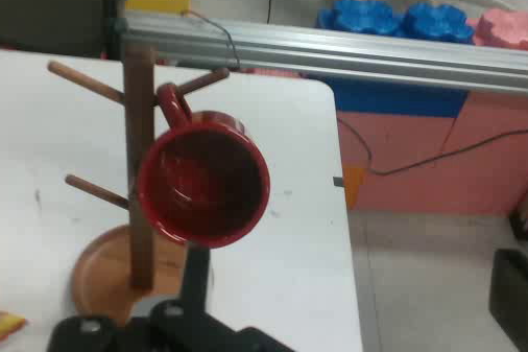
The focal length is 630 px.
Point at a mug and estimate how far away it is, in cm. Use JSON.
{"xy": [204, 177], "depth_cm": 55.2}
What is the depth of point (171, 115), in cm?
47.1
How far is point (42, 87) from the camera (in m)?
0.889
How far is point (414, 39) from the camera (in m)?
1.224
